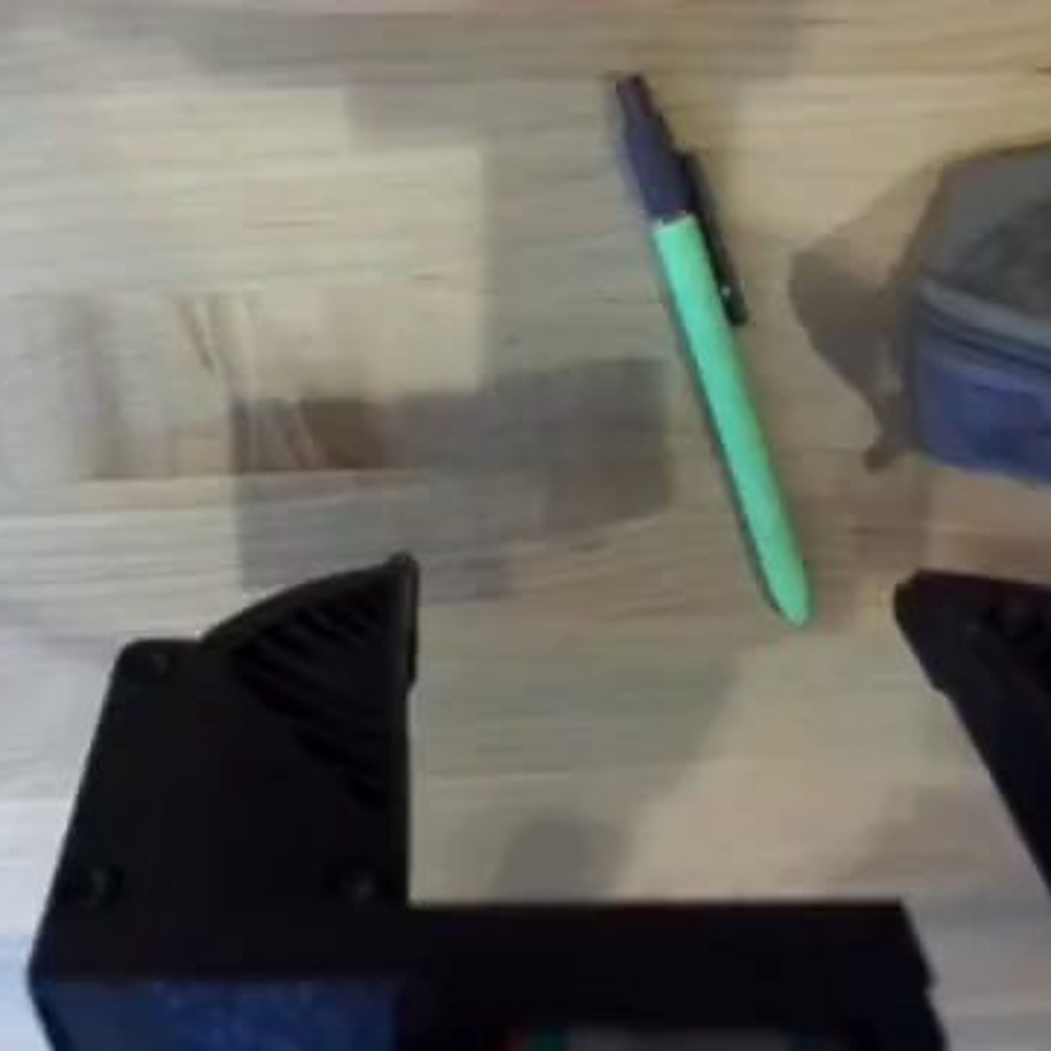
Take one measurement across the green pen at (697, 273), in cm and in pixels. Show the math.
Physical span ≈ 14.4 cm
Edges: (635, 77), (807, 617)
Apparent span = √((807 - 635)² + (617 - 77)²) = 567 px
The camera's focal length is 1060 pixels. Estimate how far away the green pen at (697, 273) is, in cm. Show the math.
Distance from the camera = focal length × physical span / apparent span = 1060 × 14.4 / 567 = 26.9 cm
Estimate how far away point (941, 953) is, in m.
0.334
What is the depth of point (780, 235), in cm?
26.3
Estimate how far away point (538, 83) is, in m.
0.249
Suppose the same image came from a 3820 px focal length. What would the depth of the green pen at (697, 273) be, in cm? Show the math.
Distance from the camera = focal length × physical span / apparent span = 3820 × 14.4 / 567 = 97.0 cm
